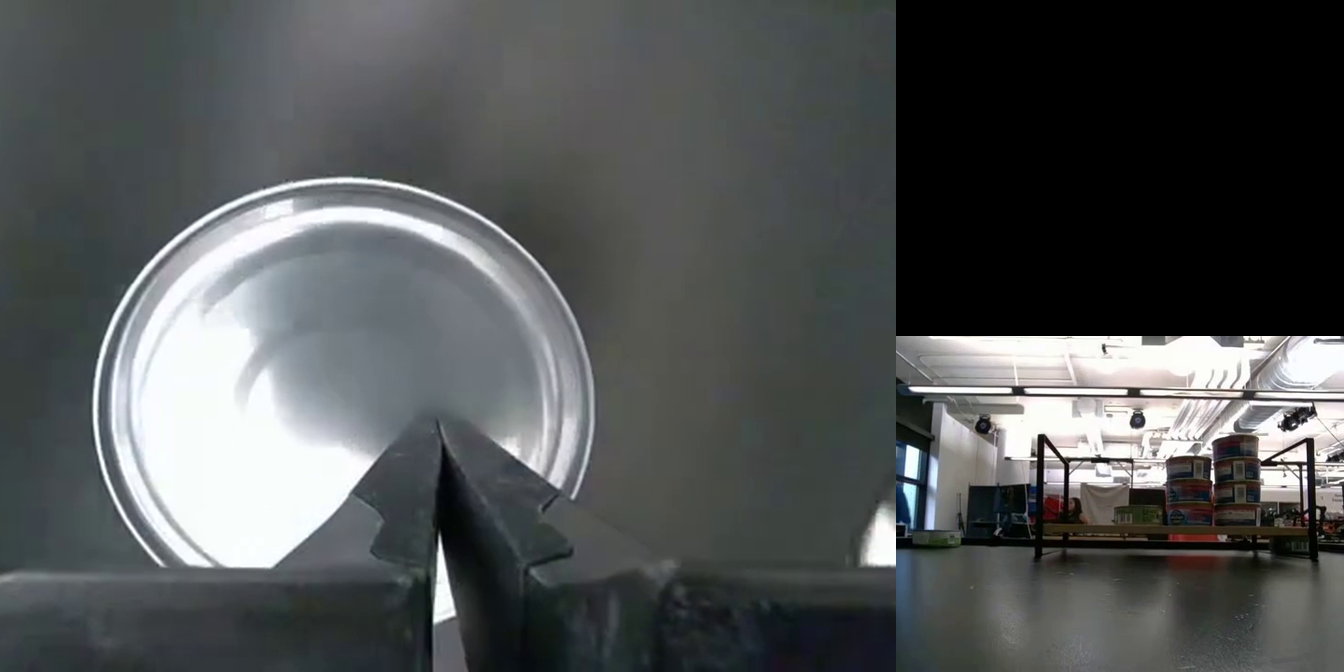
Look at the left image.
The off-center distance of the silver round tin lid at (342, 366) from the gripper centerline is 2.0cm to the left.
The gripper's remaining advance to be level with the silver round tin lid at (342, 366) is 2.9cm.
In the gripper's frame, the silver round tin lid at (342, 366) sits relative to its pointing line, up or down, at 0.4cm up.
